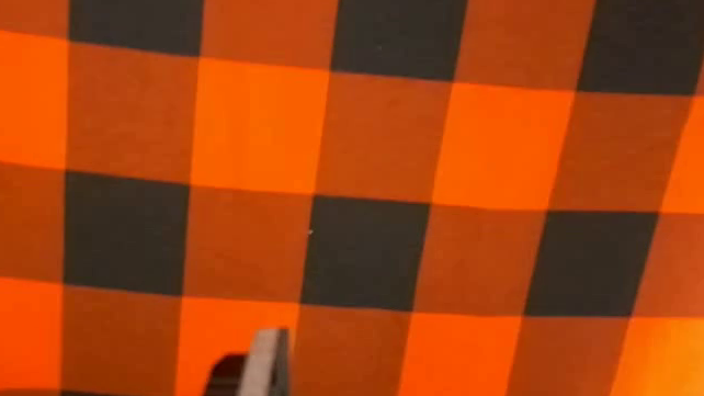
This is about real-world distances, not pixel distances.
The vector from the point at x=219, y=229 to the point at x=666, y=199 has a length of 151 millimetres.
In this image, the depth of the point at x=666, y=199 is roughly 274 millimetres.
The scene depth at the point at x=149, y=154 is 258 millimetres.
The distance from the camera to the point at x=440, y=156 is 265 millimetres.
